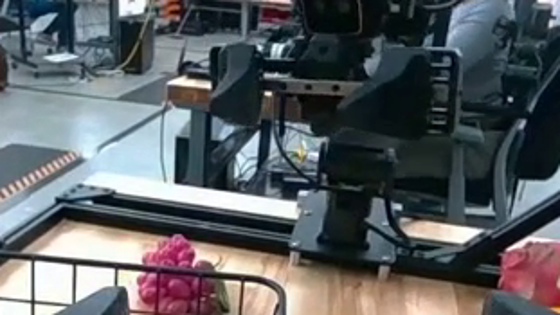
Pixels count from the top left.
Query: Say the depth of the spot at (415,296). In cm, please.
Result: I'd estimate 64.3 cm.
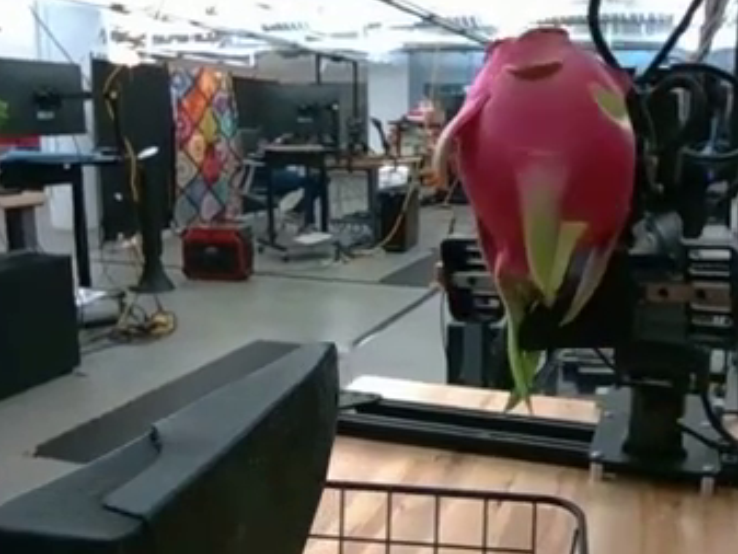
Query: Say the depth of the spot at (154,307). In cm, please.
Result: I'd estimate 438.8 cm.
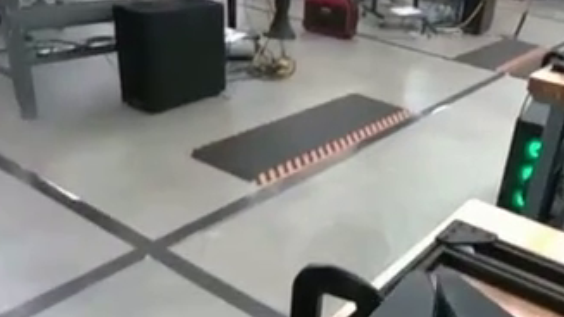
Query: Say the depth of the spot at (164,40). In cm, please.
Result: I'd estimate 323.8 cm.
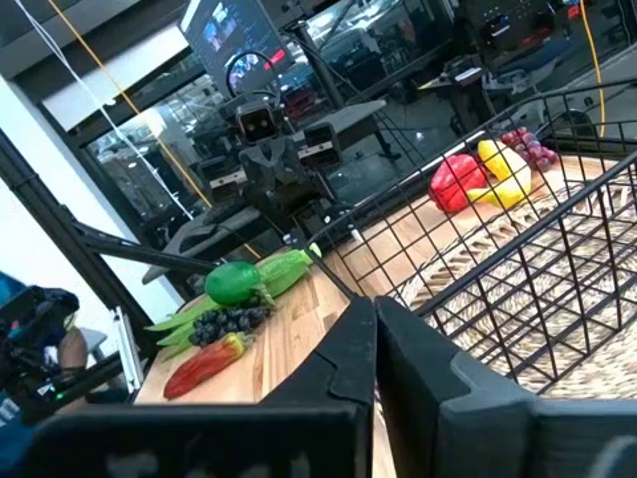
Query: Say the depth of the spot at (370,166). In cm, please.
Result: I'd estimate 366.5 cm.
